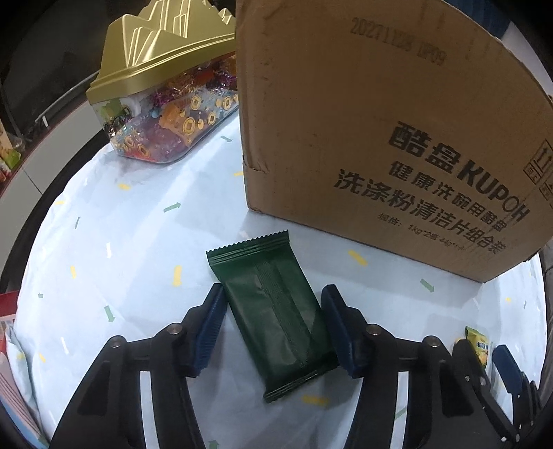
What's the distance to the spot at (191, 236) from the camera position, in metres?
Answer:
0.143 metres
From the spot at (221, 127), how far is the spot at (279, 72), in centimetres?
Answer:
17.4 centimetres
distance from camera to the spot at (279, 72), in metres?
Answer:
0.062 metres
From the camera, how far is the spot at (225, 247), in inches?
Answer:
4.9 inches
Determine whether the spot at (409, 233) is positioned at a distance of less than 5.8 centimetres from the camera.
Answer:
no
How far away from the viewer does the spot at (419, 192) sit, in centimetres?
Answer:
8.6 centimetres
